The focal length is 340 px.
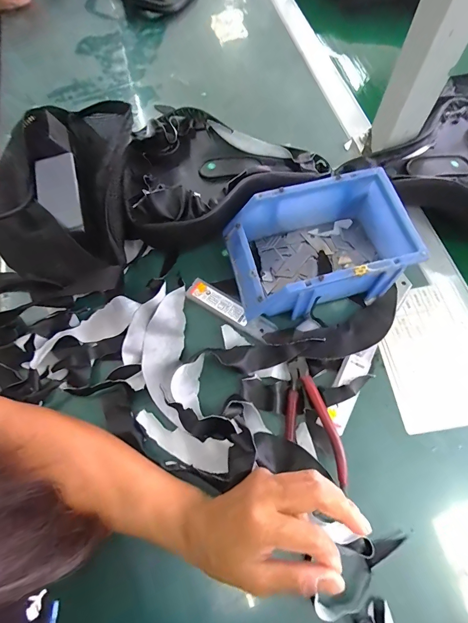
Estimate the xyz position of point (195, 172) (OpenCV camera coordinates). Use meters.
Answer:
(-0.047, -0.169, 0.411)

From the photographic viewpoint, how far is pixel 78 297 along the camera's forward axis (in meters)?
0.387

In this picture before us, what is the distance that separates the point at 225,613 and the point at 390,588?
148 millimetres

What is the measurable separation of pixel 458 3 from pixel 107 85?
1.702 feet

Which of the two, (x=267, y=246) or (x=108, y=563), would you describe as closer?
(x=108, y=563)

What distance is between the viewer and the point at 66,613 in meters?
0.287

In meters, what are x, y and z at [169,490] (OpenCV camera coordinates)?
(-0.054, 0.150, 0.282)

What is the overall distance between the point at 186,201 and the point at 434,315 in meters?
0.303

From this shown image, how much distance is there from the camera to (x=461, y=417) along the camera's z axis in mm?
335

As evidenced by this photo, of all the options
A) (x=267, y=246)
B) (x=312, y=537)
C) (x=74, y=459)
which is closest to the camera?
(x=312, y=537)

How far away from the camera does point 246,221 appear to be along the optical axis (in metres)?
0.376

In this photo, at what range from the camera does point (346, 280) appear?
0.322 m

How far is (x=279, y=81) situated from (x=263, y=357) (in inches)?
18.24

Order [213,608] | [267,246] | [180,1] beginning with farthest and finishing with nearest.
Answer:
[180,1]
[267,246]
[213,608]

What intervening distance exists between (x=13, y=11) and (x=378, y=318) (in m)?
1.017

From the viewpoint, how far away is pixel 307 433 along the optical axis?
32.9 cm

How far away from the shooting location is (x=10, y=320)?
0.384 m

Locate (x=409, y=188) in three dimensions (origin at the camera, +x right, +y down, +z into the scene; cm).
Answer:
(20.2, -14.1, 38.8)

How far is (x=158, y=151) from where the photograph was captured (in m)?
0.418

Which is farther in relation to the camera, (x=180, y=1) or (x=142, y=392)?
(x=180, y=1)

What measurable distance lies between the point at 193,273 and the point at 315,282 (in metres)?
0.165

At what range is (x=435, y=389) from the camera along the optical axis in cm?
34.7

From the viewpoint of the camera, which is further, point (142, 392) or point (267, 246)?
point (267, 246)
